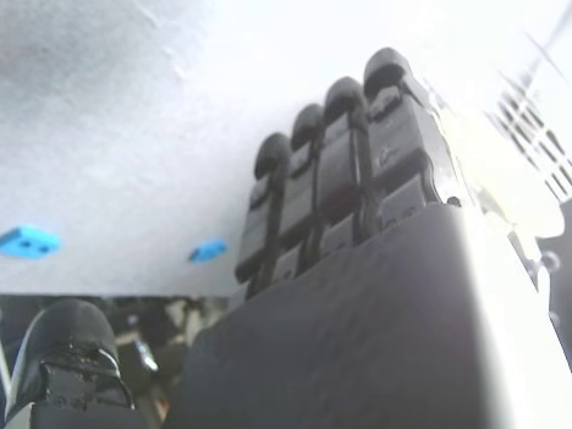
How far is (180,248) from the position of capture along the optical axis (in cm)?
47.3

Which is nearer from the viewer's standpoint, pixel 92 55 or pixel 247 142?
pixel 92 55

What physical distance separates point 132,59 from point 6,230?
0.167 meters

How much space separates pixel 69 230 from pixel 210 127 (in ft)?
0.474

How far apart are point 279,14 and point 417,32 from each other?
0.448 feet

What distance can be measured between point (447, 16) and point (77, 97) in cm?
27.1

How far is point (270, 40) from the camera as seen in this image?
0.800 feet

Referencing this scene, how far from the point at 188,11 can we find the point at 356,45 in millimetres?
137

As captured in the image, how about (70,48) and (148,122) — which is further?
(148,122)

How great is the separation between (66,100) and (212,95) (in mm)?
87

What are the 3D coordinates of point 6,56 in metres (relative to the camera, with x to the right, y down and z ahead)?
(-0.122, -0.069, 0.172)

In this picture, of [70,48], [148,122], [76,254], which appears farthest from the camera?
[76,254]

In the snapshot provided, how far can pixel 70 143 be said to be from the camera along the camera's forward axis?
0.775ft

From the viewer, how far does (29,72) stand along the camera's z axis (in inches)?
7.25

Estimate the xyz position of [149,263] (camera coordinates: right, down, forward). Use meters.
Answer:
(-0.159, 0.057, 0.466)

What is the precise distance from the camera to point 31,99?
19.7 centimetres

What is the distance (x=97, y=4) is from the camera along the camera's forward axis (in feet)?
0.563

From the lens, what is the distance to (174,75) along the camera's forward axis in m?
0.230

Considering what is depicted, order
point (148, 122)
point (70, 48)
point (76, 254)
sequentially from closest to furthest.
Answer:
point (70, 48) → point (148, 122) → point (76, 254)

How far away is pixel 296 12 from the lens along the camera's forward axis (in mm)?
234

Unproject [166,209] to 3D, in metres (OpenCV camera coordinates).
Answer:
(-0.110, -0.005, 0.370)

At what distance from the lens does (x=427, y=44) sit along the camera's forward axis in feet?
1.095

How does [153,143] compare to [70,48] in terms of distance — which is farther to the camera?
[153,143]
